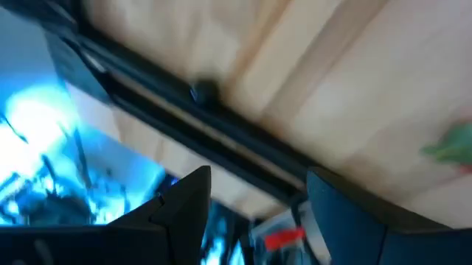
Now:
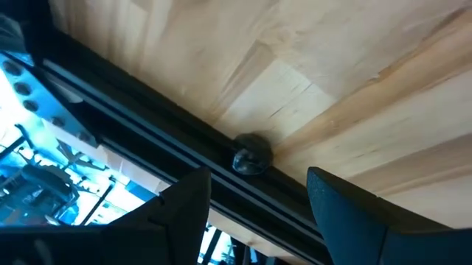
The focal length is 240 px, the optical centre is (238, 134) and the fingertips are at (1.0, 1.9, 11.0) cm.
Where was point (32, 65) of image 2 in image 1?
[78, 44]
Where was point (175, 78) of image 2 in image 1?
[157, 46]
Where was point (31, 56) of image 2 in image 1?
[77, 37]
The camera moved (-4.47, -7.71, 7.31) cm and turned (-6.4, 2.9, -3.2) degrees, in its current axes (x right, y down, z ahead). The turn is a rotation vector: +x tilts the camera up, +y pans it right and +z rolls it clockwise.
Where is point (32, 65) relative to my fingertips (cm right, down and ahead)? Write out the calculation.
Same point in image 1: (78, 44)
Lens distortion: small
Corrected for the turn = (78, 44) rotated by (6.4, -2.9, 3.2) degrees = (57, -2)
Parallax in y = -2 − 65 = -67 px
Pixels from centre = -2 − 134 = -136 px
Depth = (focal length × move down − pixels from centre × move ahead) / parallax = (240 × (-7.71) − (-136) × 7.31) / (-67) = (-1850.4 − (-994.16)) / (-67) = -856.24 / (-67) = 12.8 cm
Right of the camera ≈ -11.1 cm
Down from the camera ≈ -3.8 cm
Offset = (right, down, depth) − fingertips = (-11.1, -3.8, 12.8) − (1.0, 1.9, 11.0) = (-12.1, -5.7, 1.8) cm
Is that point where the fingertips would close? no
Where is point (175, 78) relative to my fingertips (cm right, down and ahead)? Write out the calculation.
Same point in image 1: (157, 46)
Lens distortion: small
Corrected for the turn = (157, 46) rotated by (6.4, -2.9, 3.2) degrees = (145, 7)
Parallax in y = 7 − 78 = -71 px
Pixels from centre = 7 − 134 = -127 px
Depth = (focal length × move down − pixels from centre × move ahead) / parallax = (240 × (-7.71) − (-127) × 7.31) / (-71) = (-1850.4 − (-928.37)) / (-71) = -922.03 / (-71) = 13.0 cm
Right of the camera = (x − centre x) × depth / focal length = (175 − 238) × 13.0 / 240 = -3.4 cm
Down from the camera = (y − centre y) × depth / focal length = (78 − 134) × 13.0 / 240 = -3.0 cm
Offset = (right, down, depth) − fingertips = (-3.4, -3.0, 13.0) − (1.0, 1.9, 11.0) = (-4.4, -4.9, 2.0) cm
Is that point where the fingertips would close? no
